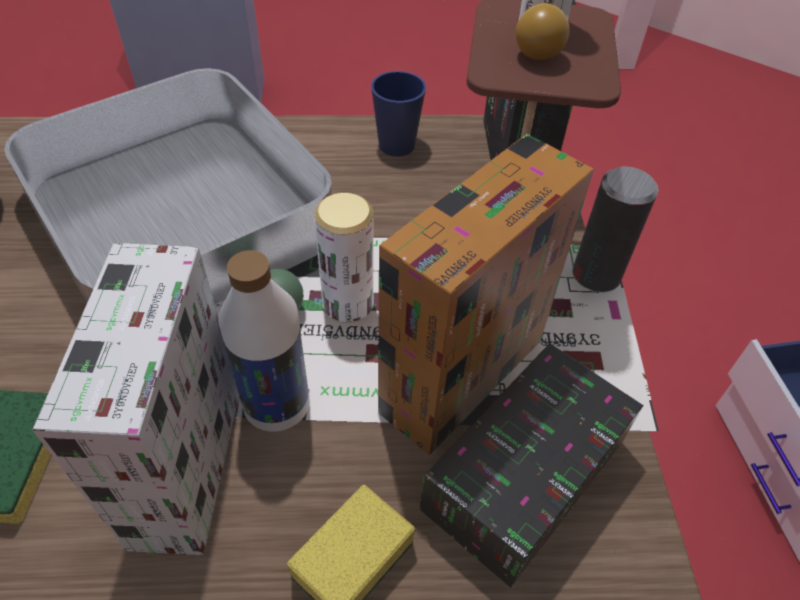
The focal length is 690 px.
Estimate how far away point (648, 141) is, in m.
2.351
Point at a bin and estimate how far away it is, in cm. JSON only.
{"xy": [171, 177], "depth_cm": 83.2}
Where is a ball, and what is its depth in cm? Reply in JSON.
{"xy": [542, 31], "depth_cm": 53.9}
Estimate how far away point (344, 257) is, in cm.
62.3
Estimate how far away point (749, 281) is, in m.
1.950
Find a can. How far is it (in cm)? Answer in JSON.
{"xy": [614, 228], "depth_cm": 66.3}
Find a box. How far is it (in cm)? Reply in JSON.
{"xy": [527, 461], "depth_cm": 53.7}
